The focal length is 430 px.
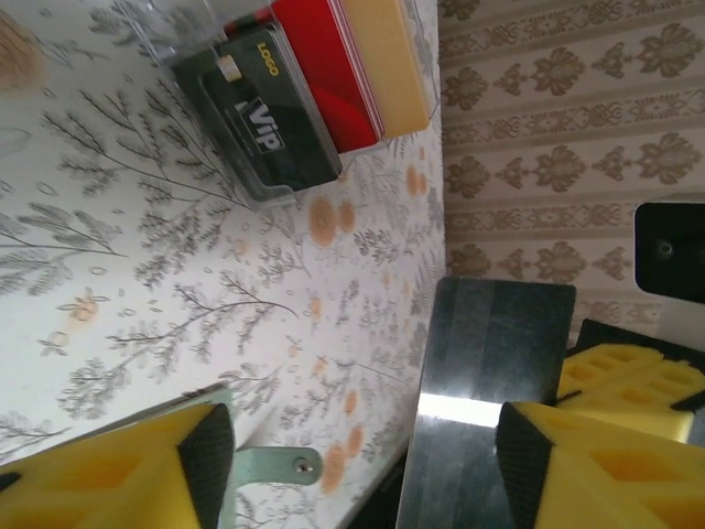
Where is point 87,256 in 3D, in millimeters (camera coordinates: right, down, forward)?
(-111, -4, 176)

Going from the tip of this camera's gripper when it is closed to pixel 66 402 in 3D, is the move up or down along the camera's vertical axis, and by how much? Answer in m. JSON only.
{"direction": "down", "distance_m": 0.020}

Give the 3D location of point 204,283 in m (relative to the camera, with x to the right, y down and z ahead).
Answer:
(-0.082, 0.010, 0.232)

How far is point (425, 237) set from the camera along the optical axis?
0.57 metres

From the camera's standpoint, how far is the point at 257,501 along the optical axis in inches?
10.62

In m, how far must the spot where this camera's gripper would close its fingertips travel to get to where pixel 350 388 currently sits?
0.30

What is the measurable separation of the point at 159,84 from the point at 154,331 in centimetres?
11.9

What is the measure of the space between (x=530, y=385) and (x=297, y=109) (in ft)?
0.56

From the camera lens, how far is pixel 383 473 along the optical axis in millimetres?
448

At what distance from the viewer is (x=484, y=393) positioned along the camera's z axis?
0.402ft

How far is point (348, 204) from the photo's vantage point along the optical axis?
1.246ft

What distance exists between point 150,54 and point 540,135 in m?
0.58

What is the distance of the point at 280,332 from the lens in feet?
0.95

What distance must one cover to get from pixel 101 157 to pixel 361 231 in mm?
249

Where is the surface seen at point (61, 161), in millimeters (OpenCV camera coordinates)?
(-116, -41, 167)

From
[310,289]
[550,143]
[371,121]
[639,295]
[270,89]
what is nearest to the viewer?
[270,89]

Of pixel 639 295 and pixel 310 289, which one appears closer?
pixel 310 289

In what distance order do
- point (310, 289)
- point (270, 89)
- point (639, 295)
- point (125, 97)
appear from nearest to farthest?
point (125, 97) → point (270, 89) → point (310, 289) → point (639, 295)

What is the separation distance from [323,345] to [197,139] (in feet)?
0.60

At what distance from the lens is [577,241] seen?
0.62 m

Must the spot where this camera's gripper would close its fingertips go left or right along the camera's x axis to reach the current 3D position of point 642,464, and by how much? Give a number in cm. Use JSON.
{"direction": "right", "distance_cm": 4.4}

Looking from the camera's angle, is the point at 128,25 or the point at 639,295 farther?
the point at 639,295

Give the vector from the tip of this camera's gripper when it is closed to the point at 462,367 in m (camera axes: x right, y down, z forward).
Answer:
(0.029, -0.005, 0.029)

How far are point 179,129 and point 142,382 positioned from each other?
0.13m

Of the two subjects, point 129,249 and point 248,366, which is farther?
point 248,366

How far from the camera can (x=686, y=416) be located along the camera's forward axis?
0.12 meters

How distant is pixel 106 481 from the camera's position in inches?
2.80
